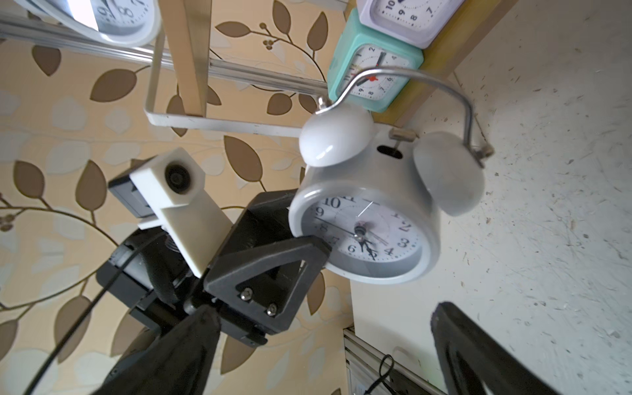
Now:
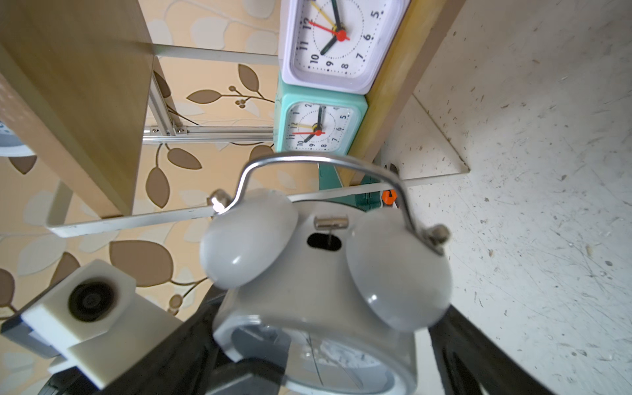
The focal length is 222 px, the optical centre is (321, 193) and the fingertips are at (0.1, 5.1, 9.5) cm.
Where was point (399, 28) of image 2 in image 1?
out of view
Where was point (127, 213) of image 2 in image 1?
[204, 115]
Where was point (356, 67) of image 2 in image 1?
[423, 21]
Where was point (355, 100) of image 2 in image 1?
[414, 52]
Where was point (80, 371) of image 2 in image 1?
[162, 231]
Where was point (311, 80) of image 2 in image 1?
[383, 25]
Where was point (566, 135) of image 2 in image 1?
[584, 124]
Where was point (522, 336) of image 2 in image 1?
[496, 289]
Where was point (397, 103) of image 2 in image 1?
[452, 62]
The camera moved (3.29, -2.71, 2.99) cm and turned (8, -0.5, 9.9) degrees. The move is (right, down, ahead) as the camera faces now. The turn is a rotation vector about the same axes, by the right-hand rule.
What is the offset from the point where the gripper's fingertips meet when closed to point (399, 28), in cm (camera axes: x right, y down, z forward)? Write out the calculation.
Same point in image 1: out of view, so can't triangulate
Estimated depth ~ 12.4 cm
Right of the camera ~ 4.3 cm
Down from the camera ~ -8.6 cm
From the fingertips = (right, down, depth) - fingertips = (4.3, -8.6, 12.4) - (0.1, 5.1, 9.5) = (4.2, -13.7, 2.9) cm
Would closing now pinch that exact spot? no
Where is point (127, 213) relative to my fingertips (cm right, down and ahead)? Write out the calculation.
Same point in image 1: (204, 115)
Lens distortion: small
Corrected for the turn = (204, 115) rotated by (-8, 0.5, -9.9) degrees = (201, 169)
Shift in x = 201 - 127 = 74 px
Pixels from centre = 201 - 321 = -120 px
Depth = (focal length * move right - pixels from centre * move ahead) / shift = (222 * 3.29 - (-120) * 2.99) / 74 = (730.38 - (-358.8)) / 74 = 1089.18 / 74 = 14.7 cm
Right of the camera = (x - centre x) * depth / focal length = (127 - 321) * 14.7 / 222 = -12.8 cm
Down from the camera = (y - centre y) * depth / focal length = (213 - 193) * 14.7 / 222 = 1.3 cm
From the fingertips = (right, down, depth) - fingertips = (-12.8, 1.3, 14.7) - (0.1, 5.1, 9.5) = (-12.9, -3.8, 5.2) cm
Would closing now pinch that exact spot? no
